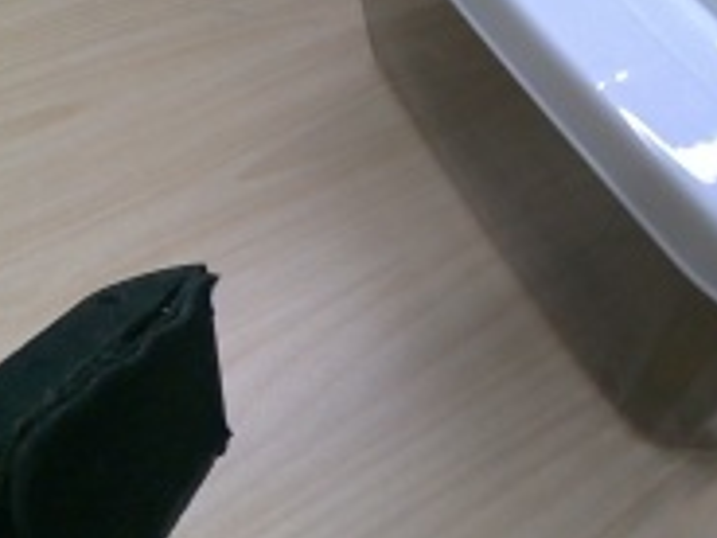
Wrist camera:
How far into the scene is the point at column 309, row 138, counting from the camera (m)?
0.298m
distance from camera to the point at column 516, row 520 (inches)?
8.9in
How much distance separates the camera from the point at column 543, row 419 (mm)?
240mm
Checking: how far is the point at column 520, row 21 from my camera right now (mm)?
140mm
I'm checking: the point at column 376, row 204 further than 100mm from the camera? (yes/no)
yes
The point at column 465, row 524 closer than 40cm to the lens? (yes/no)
yes
